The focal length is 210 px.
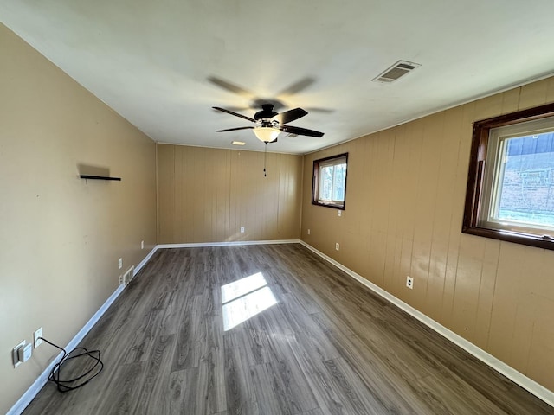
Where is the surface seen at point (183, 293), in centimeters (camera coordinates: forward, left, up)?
(281, 124, -114)

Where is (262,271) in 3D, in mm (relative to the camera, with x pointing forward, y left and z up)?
(3623, 243, -1096)

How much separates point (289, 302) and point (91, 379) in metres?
1.89

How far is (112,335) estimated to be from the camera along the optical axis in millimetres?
2004

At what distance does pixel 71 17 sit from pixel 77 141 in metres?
1.07

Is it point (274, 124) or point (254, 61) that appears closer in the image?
point (254, 61)

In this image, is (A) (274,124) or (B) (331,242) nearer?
(A) (274,124)

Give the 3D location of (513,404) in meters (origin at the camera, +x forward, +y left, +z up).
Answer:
(1.46, -1.62, -1.35)

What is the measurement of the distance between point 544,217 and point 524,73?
3.49 ft

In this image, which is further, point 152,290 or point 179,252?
point 179,252

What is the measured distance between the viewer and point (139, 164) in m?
3.51

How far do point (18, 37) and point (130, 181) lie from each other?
201 cm

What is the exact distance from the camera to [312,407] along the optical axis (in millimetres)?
1390

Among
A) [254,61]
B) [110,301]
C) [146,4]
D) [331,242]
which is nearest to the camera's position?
[146,4]

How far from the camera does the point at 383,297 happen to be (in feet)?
9.38

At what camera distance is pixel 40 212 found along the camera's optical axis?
4.84 ft

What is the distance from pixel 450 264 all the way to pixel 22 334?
11.2 ft

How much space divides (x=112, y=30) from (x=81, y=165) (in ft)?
4.14

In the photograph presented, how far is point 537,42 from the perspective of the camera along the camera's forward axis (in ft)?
4.02

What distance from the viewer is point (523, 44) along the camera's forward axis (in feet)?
4.07

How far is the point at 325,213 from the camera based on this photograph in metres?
4.45

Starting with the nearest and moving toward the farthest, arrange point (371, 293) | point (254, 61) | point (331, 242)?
point (254, 61) < point (371, 293) < point (331, 242)

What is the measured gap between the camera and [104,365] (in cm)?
167
